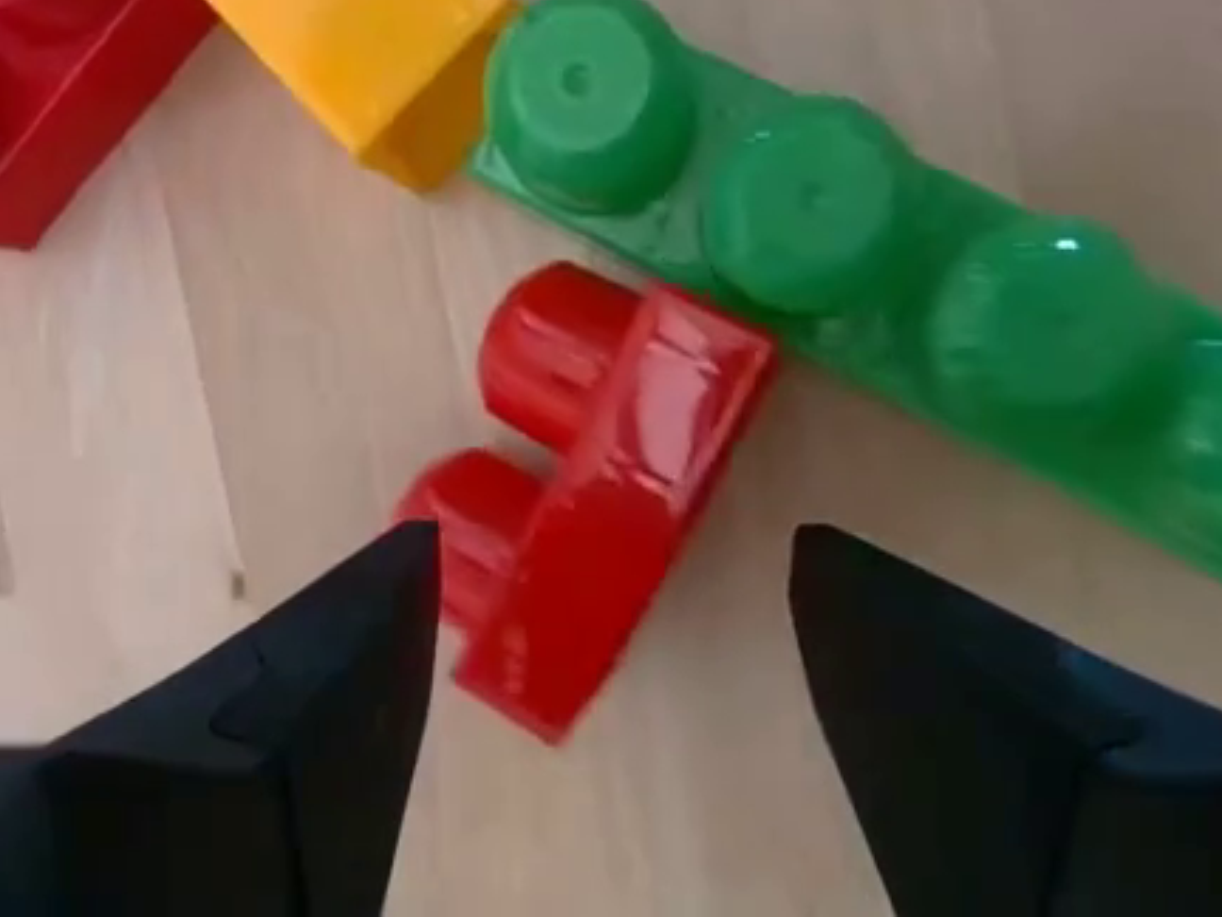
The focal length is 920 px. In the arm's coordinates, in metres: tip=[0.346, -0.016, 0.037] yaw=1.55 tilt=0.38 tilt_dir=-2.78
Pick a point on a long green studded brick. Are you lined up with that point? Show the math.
Long green studded brick: at (971, 304)
Where the gripper would land: (625, 563)
Offset right in the picture ≈ 0.040 m
Offset up in the picture ≈ 0.032 m
Picture right, in the arm's axes = (cos(yaw), sin(yaw)) = (cos(1.55), sin(1.55)) = (0.021, 1.000)
Picture up, in the arm's axes = (-sin(yaw), cos(yaw)) = (-1.000, 0.021)
Move = offset right · picture right + offset up · picture up = 0.040 · (0.021, 1.000) + 0.032 · (-1.000, 0.021) = (-0.031, 0.041) m
Target = tip + move = (0.346, -0.016) + (-0.031, 0.041) = (0.315, 0.025) m
Length of the move = √((-0.031)² + 0.041²) = 0.051 m
Lined up (within 0.02 m)? 0.051 ≥ 0.02, so no
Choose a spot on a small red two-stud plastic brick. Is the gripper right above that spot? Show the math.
Small red two-stud plastic brick: at (626, 377)
Where the gripper would land: (625, 563)
Offset right in the picture ≈ 0.000 m
Offset up in the picture ≈ 0.024 m
Picture right, in the arm's axes = (cos(yaw), sin(yaw)) = (cos(1.55), sin(1.55)) = (0.021, 1.000)
Picture up, in the arm's axes = (-sin(yaw), cos(yaw)) = (-1.000, 0.021)
Move = offset right · picture right + offset up · picture up = 0.000 · (0.021, 1.000) + 0.024 · (-1.000, 0.021) = (-0.024, 0.001) m
Target = tip + move = (0.346, -0.016) + (-0.024, 0.001) = (0.322, -0.015) m
Length of the move = √((-0.024)² + 0.001²) = 0.024 m
Lined up (within 0.02 m)? 0.024 ≥ 0.02, so no
